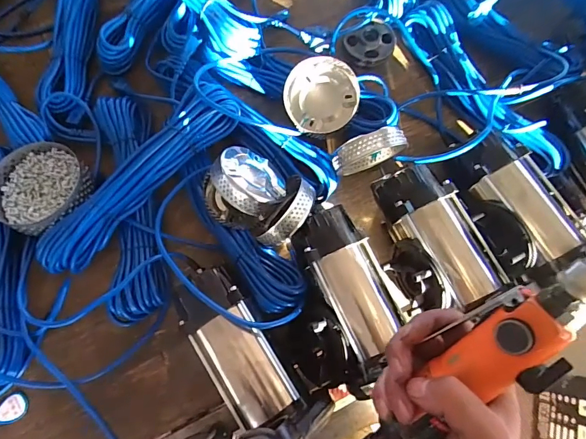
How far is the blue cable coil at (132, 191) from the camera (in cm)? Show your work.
Opposite edges: (44, 269), (215, 110)
Real size ~ 33.1 cm
Size in pixels = sqrt((215 - 44)**2 + (269 - 110)**2) = 233 px
Focal length ~ 390 px
Depth = focal length * real size / size in pixels = 390 * 33.1 / 233 = 55.4 cm
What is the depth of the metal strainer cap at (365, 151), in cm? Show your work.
Opposite edges: (332, 165), (404, 133)
Real size ~ 11.2 cm
Size in pixels = sqrt((404 - 332)**2 + (165 - 133)**2) = 79 px
Depth = focal length * real size / size in pixels = 390 * 11.2 / 79 = 55.3 cm
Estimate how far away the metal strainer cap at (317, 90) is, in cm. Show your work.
Opposite edges: (321, 55), (321, 134)
Real size ~ 11.8 cm
Size in pixels = 134 - 55 = 79 px
Depth = focal length * real size / size in pixels = 390 * 11.8 / 79 = 58.3 cm
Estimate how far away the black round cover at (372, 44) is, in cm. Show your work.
Opposite edges: (348, 56), (394, 32)
Real size ~ 8.8 cm
Size in pixels = sqrt((394 - 348)**2 + (56 - 32)**2) = 52 px
Depth = focal length * real size / size in pixels = 390 * 8.8 / 52 = 66.0 cm
